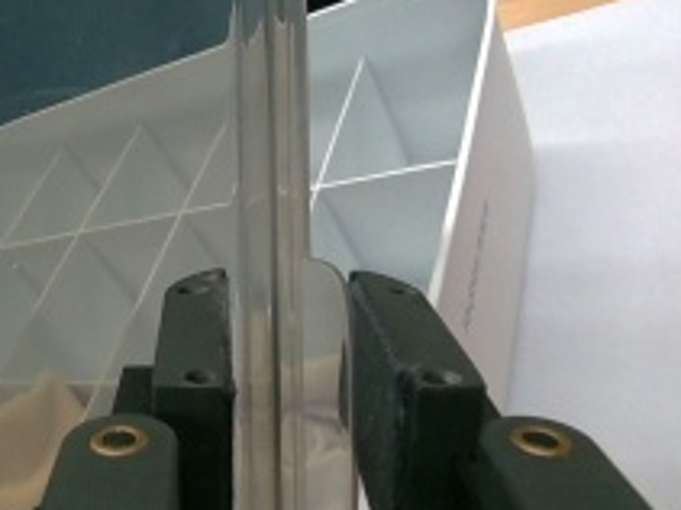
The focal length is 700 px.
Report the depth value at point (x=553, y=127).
30.1 cm or so.
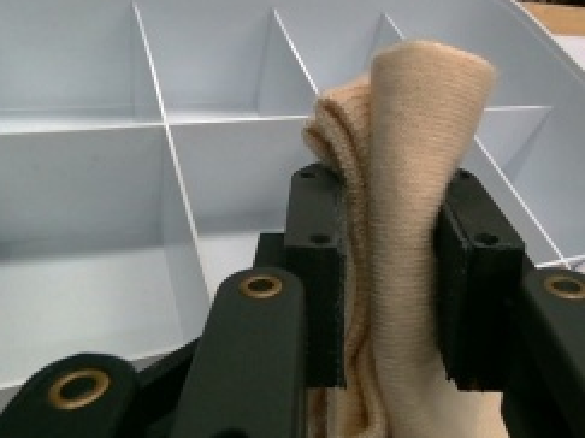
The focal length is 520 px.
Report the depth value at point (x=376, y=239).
9.1 cm or so.
